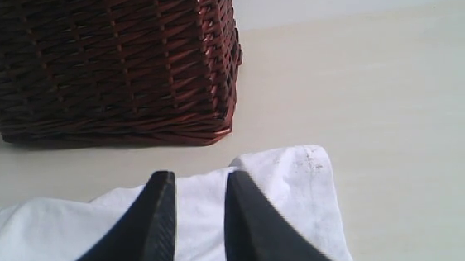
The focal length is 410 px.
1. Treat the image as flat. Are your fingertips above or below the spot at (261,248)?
Above.
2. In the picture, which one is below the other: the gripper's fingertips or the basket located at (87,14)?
The gripper's fingertips.
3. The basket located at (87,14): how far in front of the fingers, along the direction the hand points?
27.0 centimetres.
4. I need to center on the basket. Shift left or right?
Left.
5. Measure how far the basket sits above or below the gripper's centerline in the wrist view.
0.6 centimetres up.
